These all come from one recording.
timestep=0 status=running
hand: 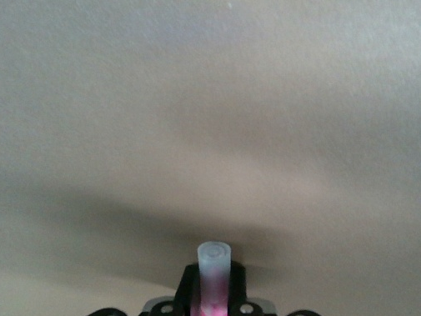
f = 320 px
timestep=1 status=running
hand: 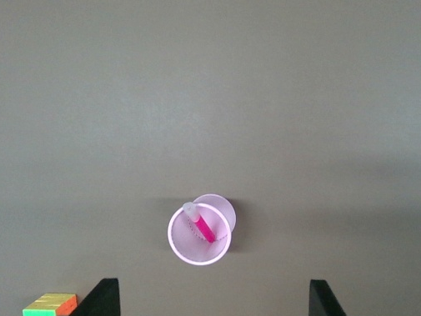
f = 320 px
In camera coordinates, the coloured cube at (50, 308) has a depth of 54.9 cm.
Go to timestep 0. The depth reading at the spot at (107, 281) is 16.7 cm.
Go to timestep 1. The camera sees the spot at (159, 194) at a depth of 55.9 cm.
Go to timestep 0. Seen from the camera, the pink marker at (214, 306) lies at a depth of 14.9 cm.
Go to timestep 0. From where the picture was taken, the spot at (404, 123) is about 11.7 cm away.
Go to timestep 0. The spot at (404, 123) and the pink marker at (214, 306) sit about 11.5 cm from each other.
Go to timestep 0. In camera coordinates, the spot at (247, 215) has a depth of 14.1 cm.
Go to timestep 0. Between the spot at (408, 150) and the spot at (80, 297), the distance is 17.5 cm.
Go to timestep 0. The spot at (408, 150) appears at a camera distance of 12.0 cm.
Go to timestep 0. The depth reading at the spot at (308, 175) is 13.0 cm.
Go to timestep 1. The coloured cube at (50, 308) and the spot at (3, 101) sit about 37.1 cm from each other.
